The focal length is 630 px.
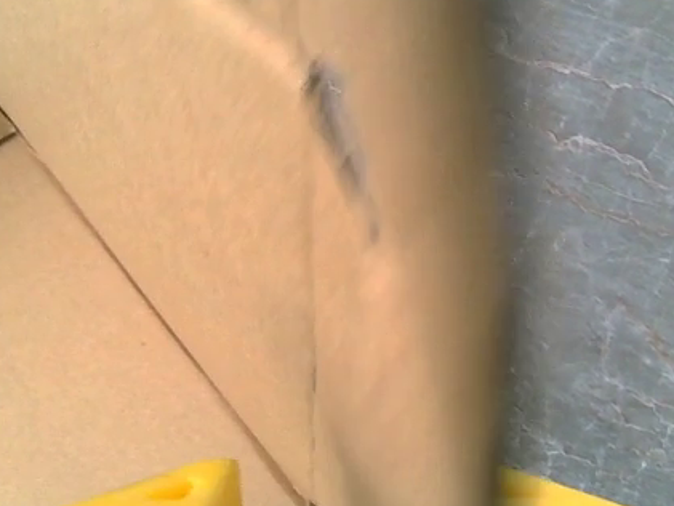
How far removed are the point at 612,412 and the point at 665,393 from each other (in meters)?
0.022

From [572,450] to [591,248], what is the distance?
8.5 cm

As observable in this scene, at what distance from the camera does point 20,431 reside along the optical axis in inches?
10.53

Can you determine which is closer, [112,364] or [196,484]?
[196,484]

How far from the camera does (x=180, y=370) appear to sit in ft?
0.878

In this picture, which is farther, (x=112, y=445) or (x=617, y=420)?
(x=112, y=445)

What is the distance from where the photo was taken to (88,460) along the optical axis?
0.844ft

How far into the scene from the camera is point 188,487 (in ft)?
0.264

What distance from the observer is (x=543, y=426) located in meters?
0.237

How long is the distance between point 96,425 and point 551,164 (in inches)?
9.08

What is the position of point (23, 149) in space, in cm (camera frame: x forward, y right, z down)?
(33.8, -17.0, -5.6)

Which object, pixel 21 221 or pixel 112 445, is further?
pixel 21 221

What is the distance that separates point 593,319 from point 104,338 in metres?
0.210

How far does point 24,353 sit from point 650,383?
26.6 centimetres

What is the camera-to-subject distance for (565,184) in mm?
280

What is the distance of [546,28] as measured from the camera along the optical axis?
1.054 feet

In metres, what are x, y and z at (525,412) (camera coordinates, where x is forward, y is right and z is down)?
(0.241, 0.073, 0.061)

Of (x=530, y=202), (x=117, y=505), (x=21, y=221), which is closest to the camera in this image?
(x=117, y=505)

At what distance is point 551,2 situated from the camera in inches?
12.92

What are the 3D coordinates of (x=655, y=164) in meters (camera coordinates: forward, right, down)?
(0.278, 0.143, -0.040)

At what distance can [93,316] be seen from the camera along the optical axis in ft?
0.937

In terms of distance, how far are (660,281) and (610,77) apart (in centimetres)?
10.8

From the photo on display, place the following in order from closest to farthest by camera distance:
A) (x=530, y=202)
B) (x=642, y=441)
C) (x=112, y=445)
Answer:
(x=642, y=441)
(x=112, y=445)
(x=530, y=202)
